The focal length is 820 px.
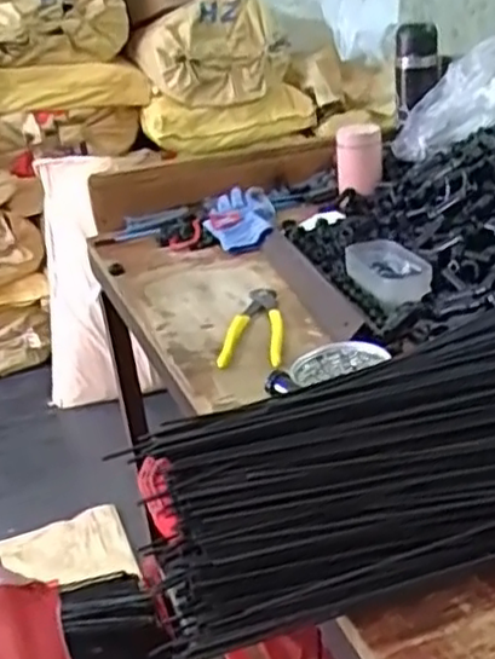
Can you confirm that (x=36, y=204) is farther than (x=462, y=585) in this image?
Yes

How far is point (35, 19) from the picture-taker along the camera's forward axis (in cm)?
208.9

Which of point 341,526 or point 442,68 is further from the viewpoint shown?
point 442,68

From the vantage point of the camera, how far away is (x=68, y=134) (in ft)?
7.336

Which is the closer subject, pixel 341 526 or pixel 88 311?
pixel 341 526

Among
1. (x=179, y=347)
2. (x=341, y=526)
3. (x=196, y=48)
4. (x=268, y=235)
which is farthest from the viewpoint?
(x=196, y=48)

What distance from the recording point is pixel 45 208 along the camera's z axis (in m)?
2.162

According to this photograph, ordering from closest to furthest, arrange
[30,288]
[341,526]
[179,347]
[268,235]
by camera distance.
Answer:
[341,526] < [179,347] < [268,235] < [30,288]

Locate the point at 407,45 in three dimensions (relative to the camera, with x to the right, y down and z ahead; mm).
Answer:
(229, -407, 1154)

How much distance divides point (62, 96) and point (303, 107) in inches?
24.78

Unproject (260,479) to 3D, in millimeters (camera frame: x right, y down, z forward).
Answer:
(8, 90, 489)

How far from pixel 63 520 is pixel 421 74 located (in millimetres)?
1142

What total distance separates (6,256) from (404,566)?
6.380 feet

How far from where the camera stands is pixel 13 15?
2072 millimetres

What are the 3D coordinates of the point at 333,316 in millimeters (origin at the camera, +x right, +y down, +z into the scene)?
(89, -14, 841)

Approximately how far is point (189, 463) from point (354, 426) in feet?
0.340

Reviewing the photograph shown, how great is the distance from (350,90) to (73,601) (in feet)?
4.780

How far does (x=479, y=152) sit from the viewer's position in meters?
0.992

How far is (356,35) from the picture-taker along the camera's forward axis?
208.0cm

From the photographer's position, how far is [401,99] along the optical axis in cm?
117.9

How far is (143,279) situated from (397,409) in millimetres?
538

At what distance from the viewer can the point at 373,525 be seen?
47.3 cm

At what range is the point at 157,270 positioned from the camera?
39.93 inches
